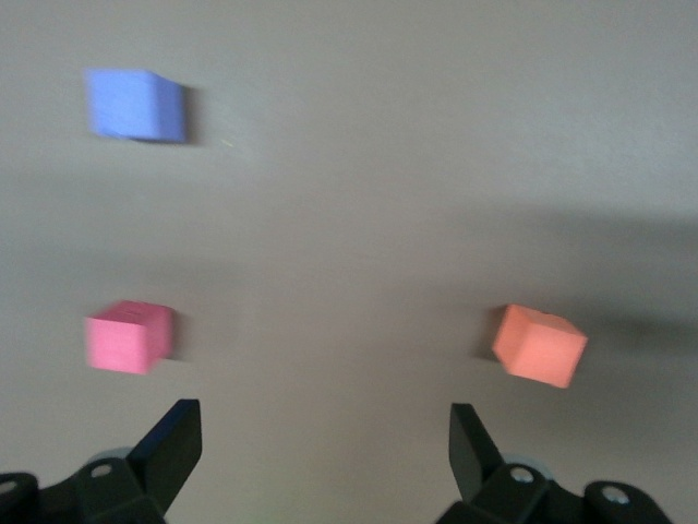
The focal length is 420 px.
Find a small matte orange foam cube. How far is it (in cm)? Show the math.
Position in the image: (539, 346)
Endpoints: (530, 378), (548, 314)
Span in the image = sqrt((548 - 530)^2 + (378 - 314)^2) = 66 px
Physical span: about 7.2 cm
Distance = focal length * physical span / span in the image = 420 * 7.2 / 66 = 45.8 cm
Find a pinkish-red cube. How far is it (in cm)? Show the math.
Position in the image: (129, 335)
Endpoints: (129, 301), (129, 372)
Span in the image = 372 - 301 = 71 px
Physical span: about 8.3 cm
Distance = focal length * physical span / span in the image = 420 * 8.3 / 71 = 49.1 cm
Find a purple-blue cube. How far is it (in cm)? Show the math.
Position in the image: (136, 104)
Endpoints: (135, 70), (135, 139)
Span in the image = 139 - 70 = 69 px
Physical span: about 6.2 cm
Distance = focal length * physical span / span in the image = 420 * 6.2 / 69 = 37.7 cm
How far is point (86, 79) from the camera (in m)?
0.446
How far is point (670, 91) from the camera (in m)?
0.416
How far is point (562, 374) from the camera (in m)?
0.435
